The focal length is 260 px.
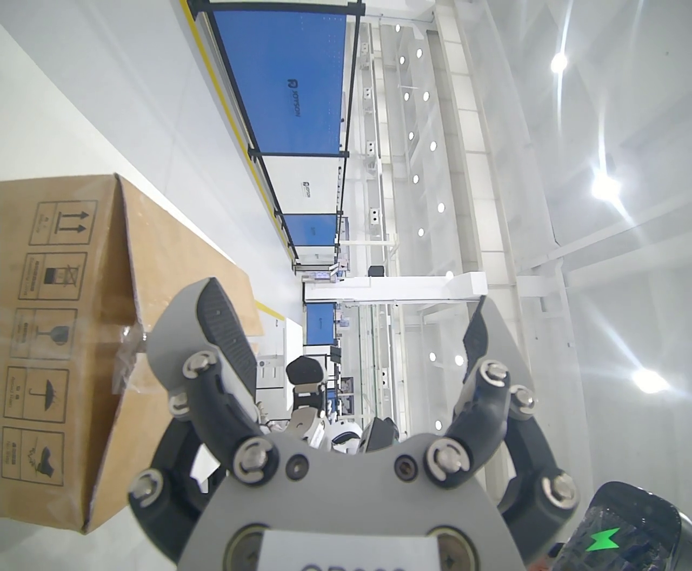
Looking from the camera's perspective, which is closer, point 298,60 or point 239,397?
point 239,397

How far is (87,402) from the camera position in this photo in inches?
5.86

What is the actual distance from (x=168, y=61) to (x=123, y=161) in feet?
5.588

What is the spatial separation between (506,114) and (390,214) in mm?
3347

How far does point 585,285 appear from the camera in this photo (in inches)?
134.44

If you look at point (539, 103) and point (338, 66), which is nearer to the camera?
point (338, 66)

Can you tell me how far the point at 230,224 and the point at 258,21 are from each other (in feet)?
5.137

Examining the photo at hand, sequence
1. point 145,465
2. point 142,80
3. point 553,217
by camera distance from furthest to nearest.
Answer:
1. point 553,217
2. point 142,80
3. point 145,465

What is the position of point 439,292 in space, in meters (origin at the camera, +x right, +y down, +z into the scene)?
(1.811, 0.139, 5.444)

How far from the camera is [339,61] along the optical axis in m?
2.067

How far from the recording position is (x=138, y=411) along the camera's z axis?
177mm

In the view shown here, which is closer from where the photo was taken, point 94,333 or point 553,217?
point 94,333

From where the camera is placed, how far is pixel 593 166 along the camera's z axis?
3.163m

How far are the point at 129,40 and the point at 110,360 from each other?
5.741 ft

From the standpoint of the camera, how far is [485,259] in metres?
4.556

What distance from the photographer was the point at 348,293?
6169mm

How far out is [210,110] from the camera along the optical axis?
1.993 metres

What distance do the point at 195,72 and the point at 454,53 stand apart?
5.843 metres

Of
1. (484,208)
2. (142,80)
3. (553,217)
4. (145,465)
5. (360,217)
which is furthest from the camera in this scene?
(360,217)

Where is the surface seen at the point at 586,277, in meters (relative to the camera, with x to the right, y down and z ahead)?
(3.185, -0.108, 3.385)

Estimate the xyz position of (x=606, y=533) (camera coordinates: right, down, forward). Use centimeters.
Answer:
(38.9, 38.2, 33.1)

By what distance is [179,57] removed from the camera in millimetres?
1512

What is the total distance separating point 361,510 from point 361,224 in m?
6.956
